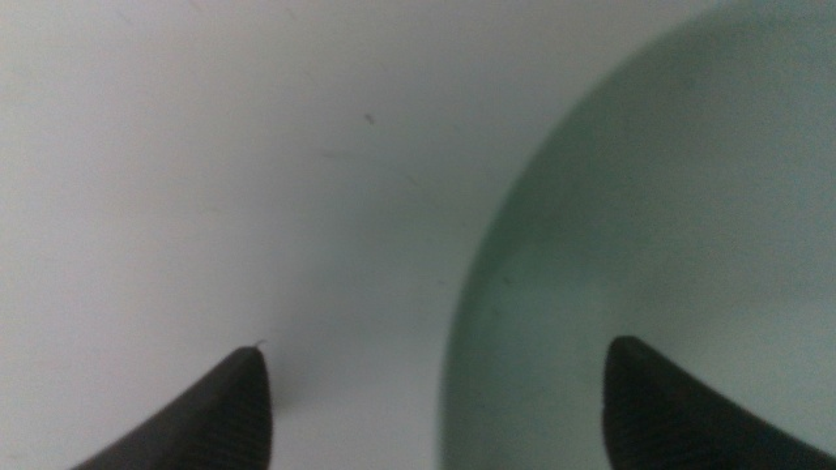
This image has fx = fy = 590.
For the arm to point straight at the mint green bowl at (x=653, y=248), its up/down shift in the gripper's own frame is 1.4 centimeters up.
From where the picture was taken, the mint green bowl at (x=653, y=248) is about 15.3 centimeters away.
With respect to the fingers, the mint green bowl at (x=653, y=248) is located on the right.
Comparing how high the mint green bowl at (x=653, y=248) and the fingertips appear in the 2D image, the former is higher.
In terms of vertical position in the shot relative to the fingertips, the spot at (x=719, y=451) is further down.
